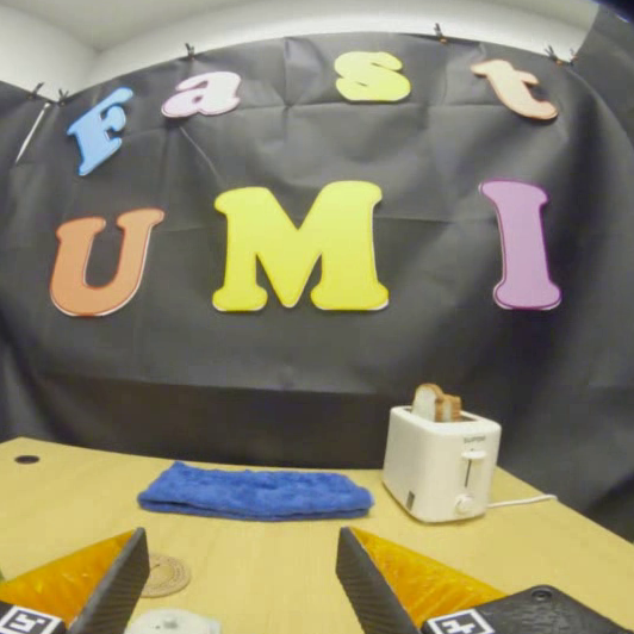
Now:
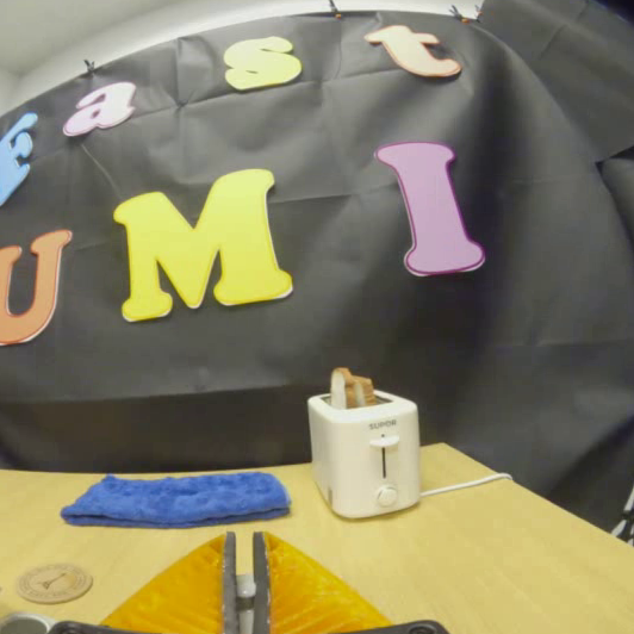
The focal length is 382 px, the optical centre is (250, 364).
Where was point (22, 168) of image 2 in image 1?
[112, 142]
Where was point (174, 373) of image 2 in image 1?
[260, 368]
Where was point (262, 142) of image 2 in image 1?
[369, 155]
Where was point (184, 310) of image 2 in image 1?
[277, 307]
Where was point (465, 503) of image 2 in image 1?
[522, 517]
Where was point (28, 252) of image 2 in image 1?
[112, 225]
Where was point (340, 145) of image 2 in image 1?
[443, 172]
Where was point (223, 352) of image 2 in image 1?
[312, 353]
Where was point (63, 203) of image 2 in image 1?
[156, 182]
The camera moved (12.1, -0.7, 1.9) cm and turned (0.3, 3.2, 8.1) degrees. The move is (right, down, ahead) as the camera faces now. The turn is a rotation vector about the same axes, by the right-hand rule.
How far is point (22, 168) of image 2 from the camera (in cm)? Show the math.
Match in image 1: (112, 142)
Lens distortion: too large to triangulate
Depth by eye ≈ 82.6 cm
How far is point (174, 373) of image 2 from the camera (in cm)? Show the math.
Match in image 1: (260, 368)
Lens distortion: small
With the camera's turn undone = (260, 368) rotated by (-0.3, -3.2, -8.1) degrees = (239, 370)
Disparity in x = 239 - 174 = 65 px
Pixels from centre = 239 - 250 = -11 px
Depth = (focal length · move right - pixels from centre · move ahead) / disparity = (382 · 12.1 - (-11) · 1.9) / 65 = (4622.2 - (-20.9)) / 65 = 4643.1 / 65 = 71.4 cm
